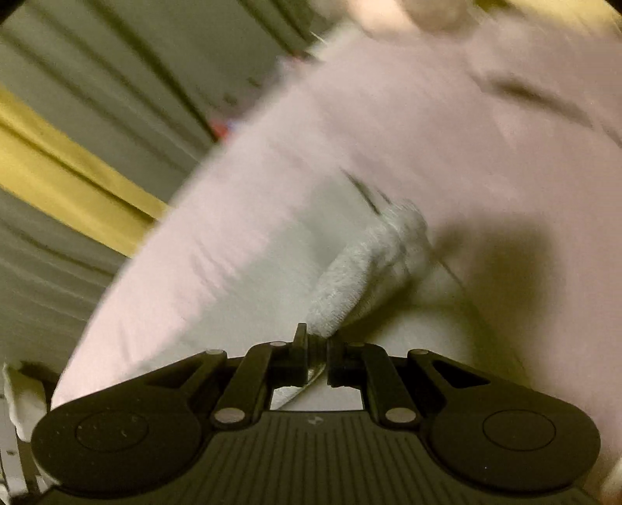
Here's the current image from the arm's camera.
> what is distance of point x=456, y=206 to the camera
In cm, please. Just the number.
25.4
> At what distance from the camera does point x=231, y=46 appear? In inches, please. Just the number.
32.0
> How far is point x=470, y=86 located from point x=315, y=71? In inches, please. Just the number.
11.1
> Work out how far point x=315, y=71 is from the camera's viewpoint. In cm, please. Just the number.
43.8
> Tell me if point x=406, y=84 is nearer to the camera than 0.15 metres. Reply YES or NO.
NO
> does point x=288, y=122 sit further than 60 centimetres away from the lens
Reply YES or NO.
NO
